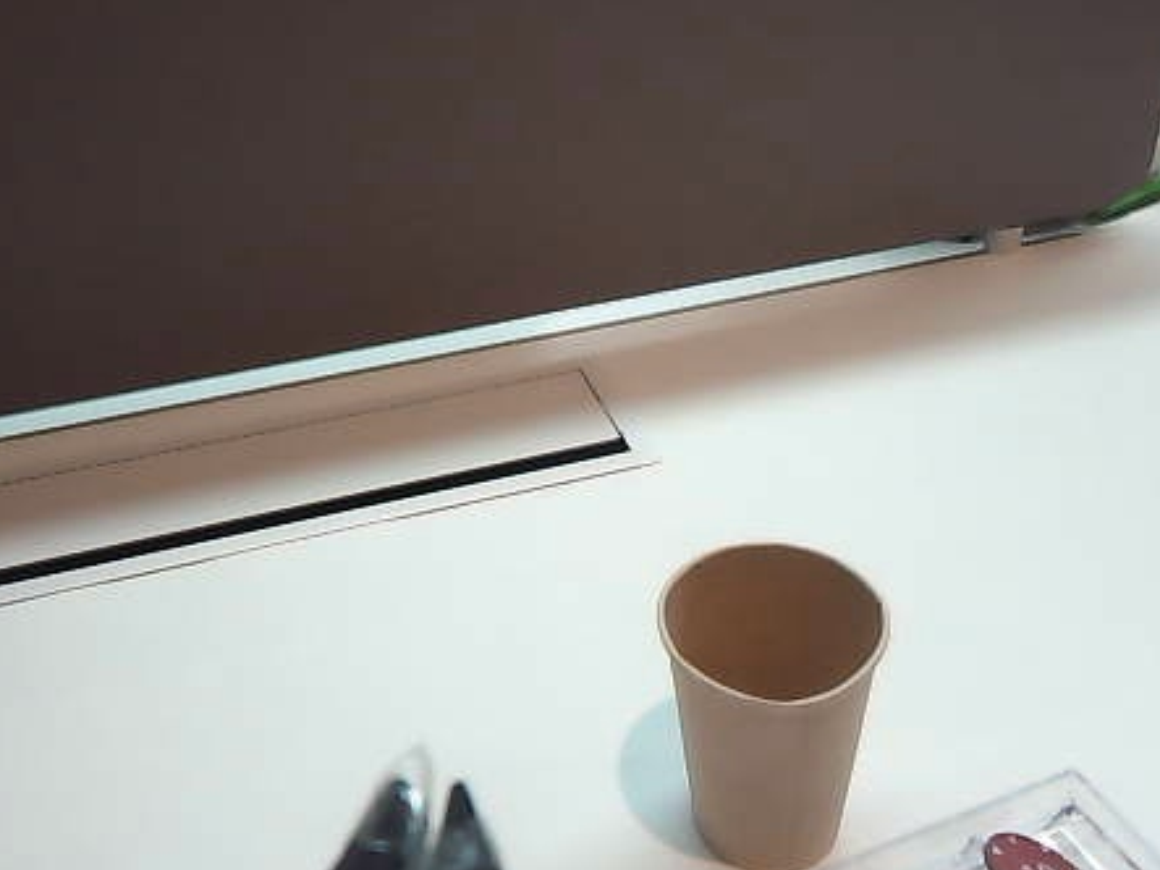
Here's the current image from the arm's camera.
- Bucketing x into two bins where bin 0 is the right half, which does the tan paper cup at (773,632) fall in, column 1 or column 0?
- column 0
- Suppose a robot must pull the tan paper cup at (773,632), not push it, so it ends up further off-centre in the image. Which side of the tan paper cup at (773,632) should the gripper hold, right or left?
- right
